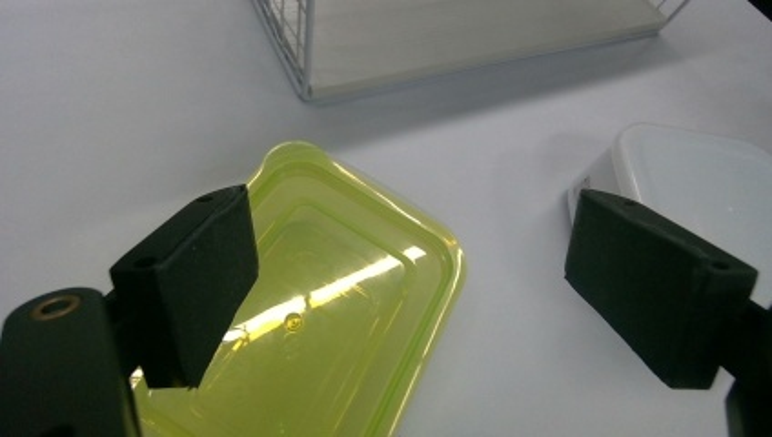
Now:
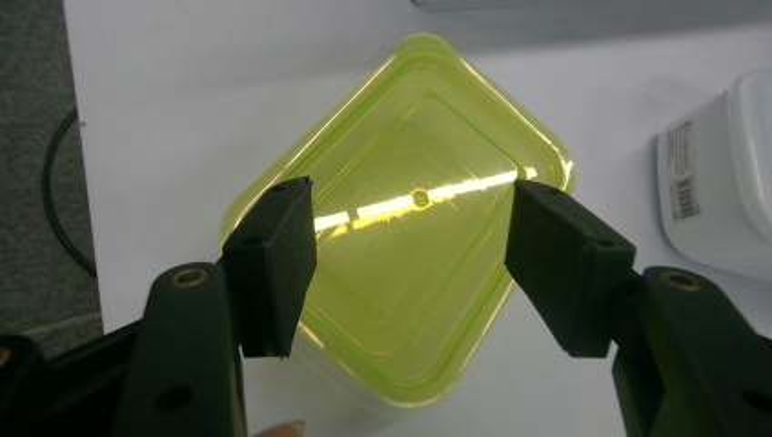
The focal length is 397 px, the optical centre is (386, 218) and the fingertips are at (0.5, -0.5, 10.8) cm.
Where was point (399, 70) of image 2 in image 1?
[268, 182]
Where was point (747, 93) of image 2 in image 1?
[627, 147]
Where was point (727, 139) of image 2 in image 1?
[620, 193]
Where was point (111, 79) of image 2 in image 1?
out of view
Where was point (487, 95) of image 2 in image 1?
[362, 193]
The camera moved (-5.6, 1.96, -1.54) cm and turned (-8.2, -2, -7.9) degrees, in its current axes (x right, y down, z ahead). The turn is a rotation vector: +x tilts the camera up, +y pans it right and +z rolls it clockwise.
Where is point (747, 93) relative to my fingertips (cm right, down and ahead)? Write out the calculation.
Same point in image 1: (627, 147)
Lens distortion: small
With the camera's turn undone = (627, 147) rotated by (8.2, 2, 7.9) degrees = (666, 122)
Shift in x = 666 − 747 = -81 px
Pixels from centre = 666 − 386 = 280 px
Depth = (focal length × move right − pixels from centre × move ahead) ÷ shift = (397 × (-5.6) − 280 × (-1.54)) ÷ (-81) = (-2223.2 − (-431.2)) ÷ (-81) = -1792 ÷ (-81) = 22.1 cm
Right of the camera ≈ 20.3 cm
Down from the camera ≈ -7.0 cm
From the fingertips = (right, down, depth) − fingertips = (20.3, -7.0, 22.1) − (0.5, -0.5, 10.8) = (19.8, -6.5, 11.3) cm
If I closed now, would that point be between the fingertips? no
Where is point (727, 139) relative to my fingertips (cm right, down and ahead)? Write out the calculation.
Same point in image 1: (620, 193)
Lens distortion: small
With the camera's turn undone = (620, 193) rotated by (8.2, 2, 7.9) degrees = (648, 169)
Shift in x = 648 − 727 = -79 px
Pixels from centre = 648 − 386 = 262 px
Depth = (focal length × move right − pixels from centre × move ahead) ÷ shift = (397 × (-5.6) − 262 × (-1.54)) ÷ (-79) = (-2223.2 − (-403.48)) ÷ (-79) = -1819.72 ÷ (-79) = 23.0 cm
Right of the camera ≈ 20.0 cm
Down from the camera ≈ -4.7 cm
From the fingertips = (right, down, depth) − fingertips = (20.0, -4.7, 23.0) − (0.5, -0.5, 10.8) = (19.5, -4.2, 12.2) cm
If I closed now, would that point be between the fingertips? no
